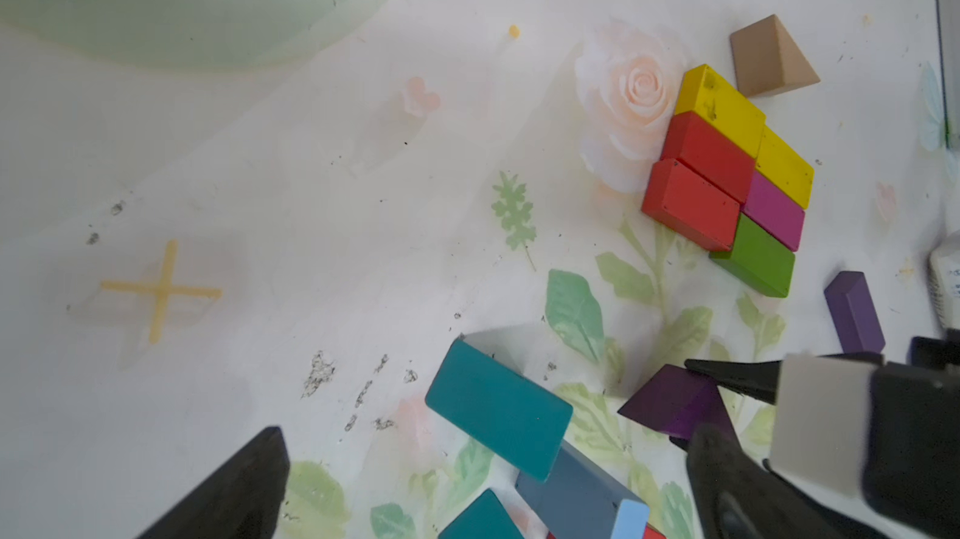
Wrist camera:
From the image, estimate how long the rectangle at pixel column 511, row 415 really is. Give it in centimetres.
5.7 centimetres.

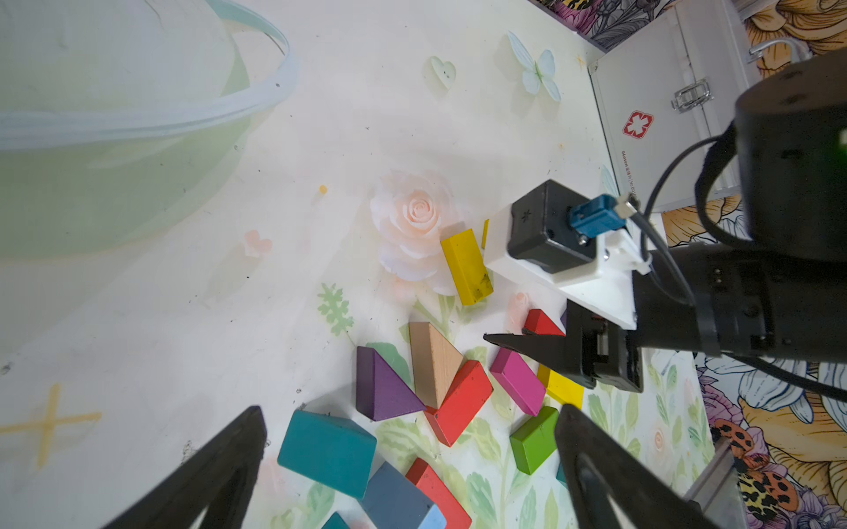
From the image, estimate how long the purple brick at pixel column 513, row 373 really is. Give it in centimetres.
6.5 centimetres.

